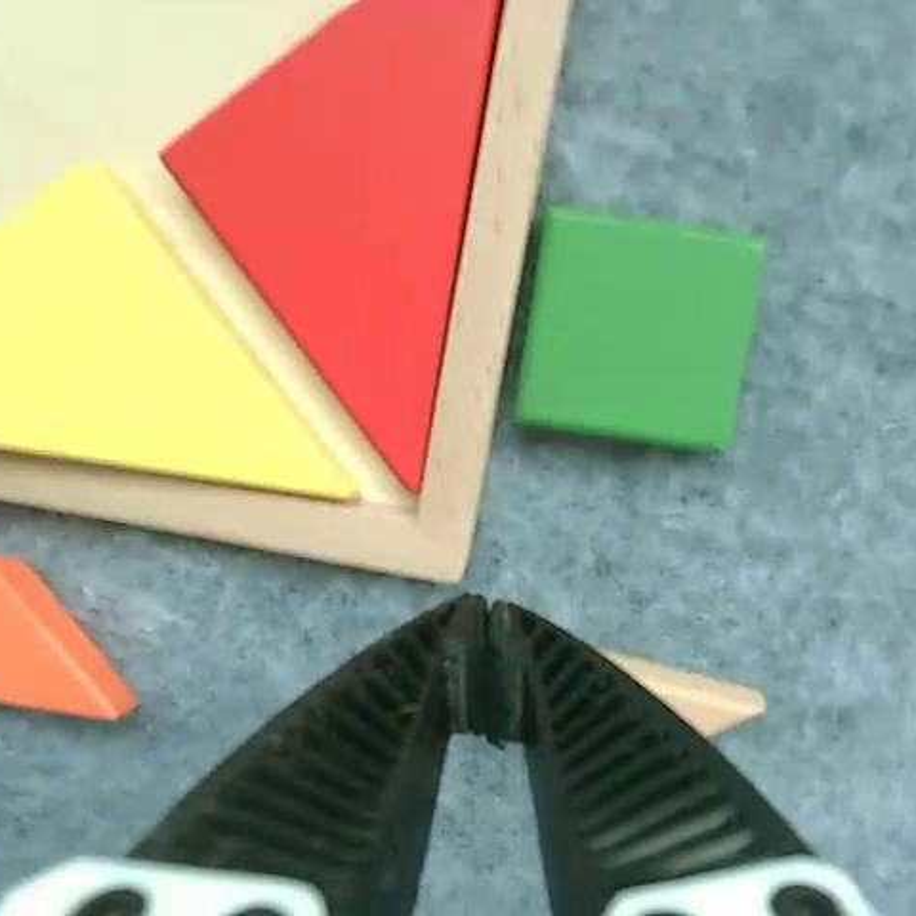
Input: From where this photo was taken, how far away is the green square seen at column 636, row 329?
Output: approximately 0.136 m
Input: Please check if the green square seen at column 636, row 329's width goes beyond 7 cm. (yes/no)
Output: no
